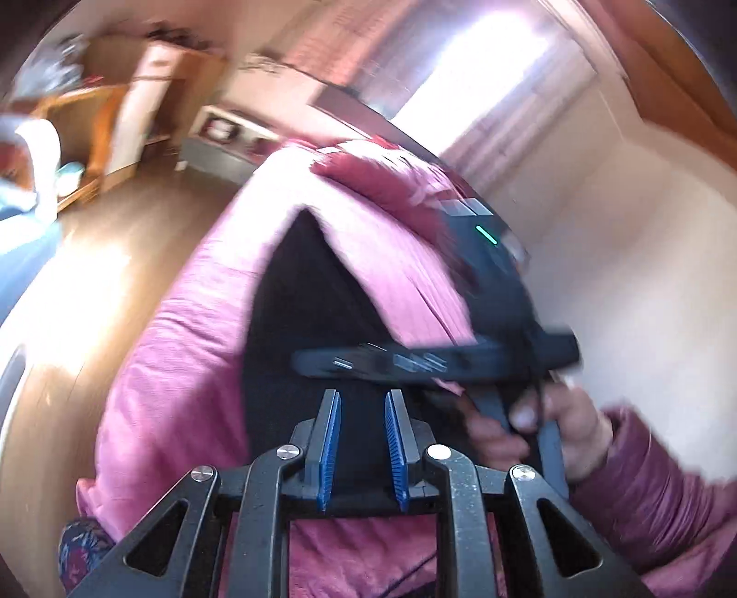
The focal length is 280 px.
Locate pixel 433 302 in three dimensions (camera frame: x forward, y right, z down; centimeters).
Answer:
(75.1, 19.2, -4.8)

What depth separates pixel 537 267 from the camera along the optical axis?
7.896ft

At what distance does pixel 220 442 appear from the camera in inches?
8.46

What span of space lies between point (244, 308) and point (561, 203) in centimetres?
306.4

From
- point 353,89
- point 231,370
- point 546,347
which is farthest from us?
point 353,89

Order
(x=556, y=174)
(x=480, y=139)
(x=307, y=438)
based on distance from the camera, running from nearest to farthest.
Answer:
(x=307, y=438) → (x=480, y=139) → (x=556, y=174)

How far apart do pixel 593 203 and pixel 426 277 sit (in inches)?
100.88

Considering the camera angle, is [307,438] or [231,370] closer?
[307,438]

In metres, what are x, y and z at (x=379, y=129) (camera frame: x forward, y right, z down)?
(1.550, 0.115, -1.249)

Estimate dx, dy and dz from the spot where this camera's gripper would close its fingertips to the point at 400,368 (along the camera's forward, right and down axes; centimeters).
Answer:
(1.5, 2.0, -1.0)

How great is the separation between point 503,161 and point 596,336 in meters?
1.57

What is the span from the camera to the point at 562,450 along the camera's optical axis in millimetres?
129

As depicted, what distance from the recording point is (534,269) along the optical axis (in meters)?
2.43

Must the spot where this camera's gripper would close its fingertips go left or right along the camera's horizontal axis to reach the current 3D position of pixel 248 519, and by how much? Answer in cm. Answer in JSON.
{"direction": "left", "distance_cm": 2.6}

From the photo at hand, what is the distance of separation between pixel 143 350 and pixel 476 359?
0.30 m

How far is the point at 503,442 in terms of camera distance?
0.15 metres

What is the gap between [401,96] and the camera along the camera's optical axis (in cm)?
149.5

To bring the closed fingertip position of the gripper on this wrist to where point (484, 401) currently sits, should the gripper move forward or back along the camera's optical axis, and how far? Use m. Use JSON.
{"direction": "forward", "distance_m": 0.027}

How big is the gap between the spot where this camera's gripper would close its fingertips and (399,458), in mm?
51

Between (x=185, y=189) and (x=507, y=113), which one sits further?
(x=507, y=113)

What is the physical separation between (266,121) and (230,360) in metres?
1.81

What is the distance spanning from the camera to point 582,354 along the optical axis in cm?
172.9

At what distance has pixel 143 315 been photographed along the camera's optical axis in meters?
0.68

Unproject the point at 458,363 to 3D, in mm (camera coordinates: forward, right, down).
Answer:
(136, 49, 22)

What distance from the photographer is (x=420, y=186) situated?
1.23m

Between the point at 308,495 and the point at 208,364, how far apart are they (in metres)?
0.24

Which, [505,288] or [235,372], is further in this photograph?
[235,372]
